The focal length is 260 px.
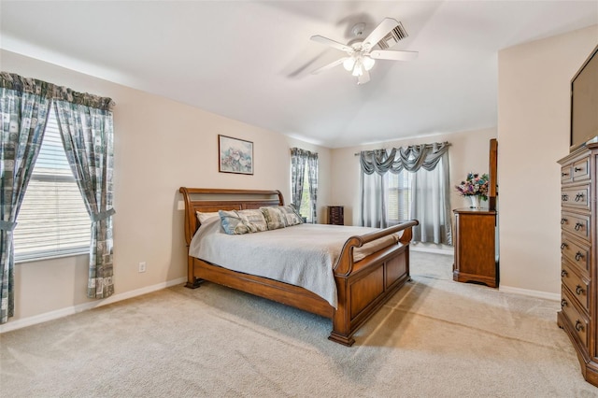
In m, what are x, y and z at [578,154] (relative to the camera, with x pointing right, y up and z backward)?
(1.85, 0.29, -1.71)

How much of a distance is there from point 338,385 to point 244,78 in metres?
3.38

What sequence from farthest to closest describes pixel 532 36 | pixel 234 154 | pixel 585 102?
pixel 234 154 > pixel 532 36 > pixel 585 102

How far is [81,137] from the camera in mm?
2615

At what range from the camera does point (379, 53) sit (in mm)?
2367

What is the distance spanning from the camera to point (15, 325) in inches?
90.7

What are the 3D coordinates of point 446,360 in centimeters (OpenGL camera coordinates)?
(103, -113, -181)

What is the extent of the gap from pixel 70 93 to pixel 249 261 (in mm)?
2422

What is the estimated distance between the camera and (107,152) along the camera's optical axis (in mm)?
2787

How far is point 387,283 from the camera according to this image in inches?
112

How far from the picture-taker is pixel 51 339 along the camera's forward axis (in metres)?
2.14

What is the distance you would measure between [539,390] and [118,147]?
13.5ft

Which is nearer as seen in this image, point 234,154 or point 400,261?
point 400,261

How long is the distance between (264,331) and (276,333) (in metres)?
0.11

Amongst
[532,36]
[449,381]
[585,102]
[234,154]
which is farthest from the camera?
[234,154]

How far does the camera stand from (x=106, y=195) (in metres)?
2.77

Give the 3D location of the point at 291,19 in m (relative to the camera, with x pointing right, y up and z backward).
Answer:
(-0.08, 1.75, -2.52)

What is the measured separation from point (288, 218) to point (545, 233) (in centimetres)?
308

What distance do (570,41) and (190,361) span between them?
15.2 feet

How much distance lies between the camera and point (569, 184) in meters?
1.93

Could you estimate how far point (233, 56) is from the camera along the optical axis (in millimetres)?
2932

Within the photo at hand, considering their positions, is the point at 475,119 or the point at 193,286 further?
the point at 475,119

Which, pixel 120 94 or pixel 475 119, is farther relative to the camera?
pixel 475 119
